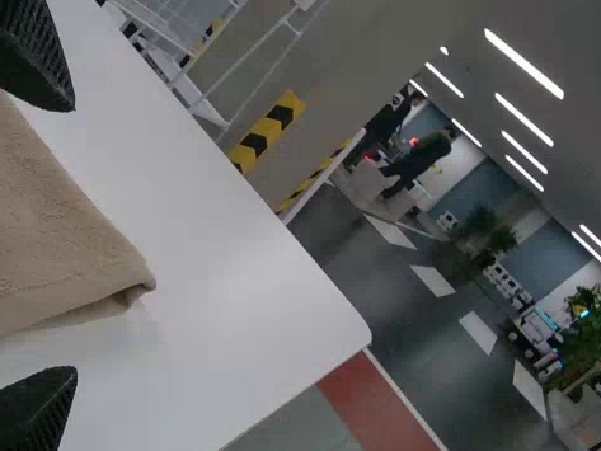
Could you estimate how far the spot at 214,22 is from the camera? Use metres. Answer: 2.6 metres
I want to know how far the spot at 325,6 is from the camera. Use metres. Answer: 2.4 metres
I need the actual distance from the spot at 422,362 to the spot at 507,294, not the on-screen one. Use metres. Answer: 5.5 metres
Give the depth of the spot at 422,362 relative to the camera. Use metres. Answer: 3.9 metres
